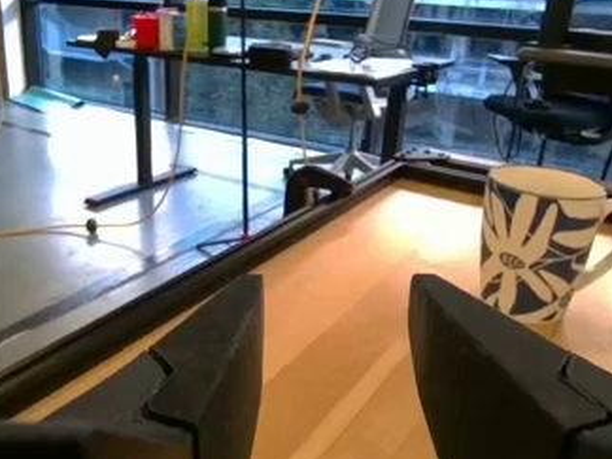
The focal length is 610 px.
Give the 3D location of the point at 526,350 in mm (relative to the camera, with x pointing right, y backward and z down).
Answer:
(27, -78, 15)

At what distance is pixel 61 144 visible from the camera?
371.4 centimetres

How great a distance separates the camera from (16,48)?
4.254 metres

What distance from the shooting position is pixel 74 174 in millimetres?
3205

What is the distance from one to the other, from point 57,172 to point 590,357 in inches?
125.72

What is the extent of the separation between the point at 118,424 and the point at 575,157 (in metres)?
3.136

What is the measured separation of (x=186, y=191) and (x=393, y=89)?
1.262 metres

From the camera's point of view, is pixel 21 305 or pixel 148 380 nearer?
pixel 148 380

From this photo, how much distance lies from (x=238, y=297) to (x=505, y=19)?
3329 mm

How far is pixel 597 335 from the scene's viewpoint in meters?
0.492

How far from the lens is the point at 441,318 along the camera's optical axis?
9.2 centimetres

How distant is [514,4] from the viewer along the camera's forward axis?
304.8cm

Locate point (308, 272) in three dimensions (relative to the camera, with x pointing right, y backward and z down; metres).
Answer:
(0.001, -0.558, 0.039)

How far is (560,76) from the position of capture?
1093 millimetres

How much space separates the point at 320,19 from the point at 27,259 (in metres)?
2.090

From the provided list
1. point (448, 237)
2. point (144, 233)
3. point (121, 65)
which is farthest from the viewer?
point (121, 65)

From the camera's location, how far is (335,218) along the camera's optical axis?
68.6 cm

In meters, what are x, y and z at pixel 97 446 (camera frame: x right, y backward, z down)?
(-0.012, -0.035, 0.013)

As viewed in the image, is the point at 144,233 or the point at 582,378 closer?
the point at 582,378

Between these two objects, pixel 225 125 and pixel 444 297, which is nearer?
pixel 444 297

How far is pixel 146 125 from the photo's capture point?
9.802ft

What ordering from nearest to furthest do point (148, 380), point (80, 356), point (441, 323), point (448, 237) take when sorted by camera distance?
1. point (148, 380)
2. point (441, 323)
3. point (80, 356)
4. point (448, 237)

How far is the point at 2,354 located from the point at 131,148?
7.012 feet
